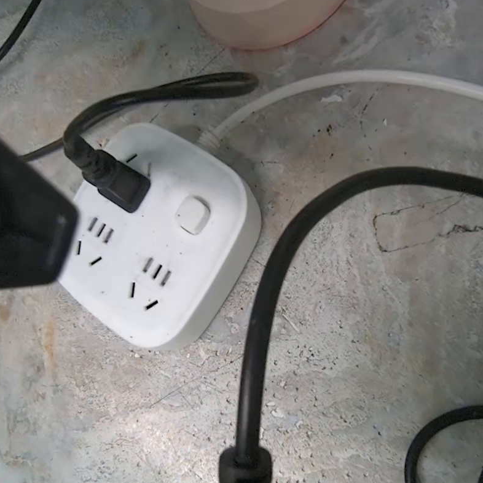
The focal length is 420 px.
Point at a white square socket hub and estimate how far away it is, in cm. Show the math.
Location: (158, 261)
Opposite edges: (103, 323), (208, 152)
Size in pixels = sqrt((208 - 103)**2 + (323 - 152)**2) = 201 px
True size ~ 9.8 cm
Depth = focal length * true size / size in pixels = 420 * 9.8 / 201 = 20.5 cm
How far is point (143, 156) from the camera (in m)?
0.224
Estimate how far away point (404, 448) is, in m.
0.191
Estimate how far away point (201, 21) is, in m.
0.249
